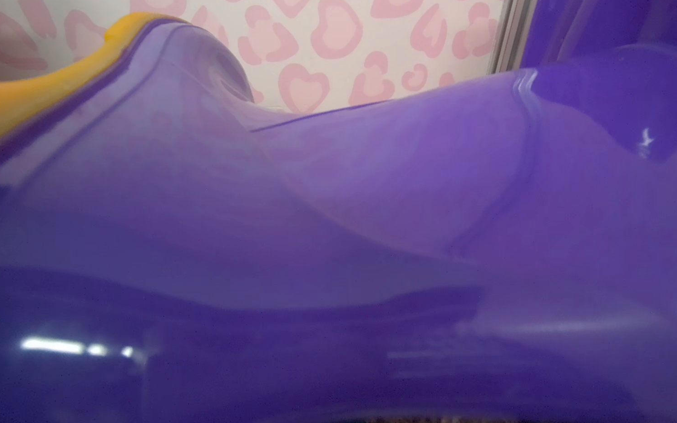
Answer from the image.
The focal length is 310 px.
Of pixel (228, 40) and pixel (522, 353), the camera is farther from pixel (228, 40).
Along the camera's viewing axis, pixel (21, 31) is 38 cm out.
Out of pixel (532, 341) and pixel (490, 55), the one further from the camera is pixel (490, 55).
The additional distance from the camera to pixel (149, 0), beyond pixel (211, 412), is 28 cm.
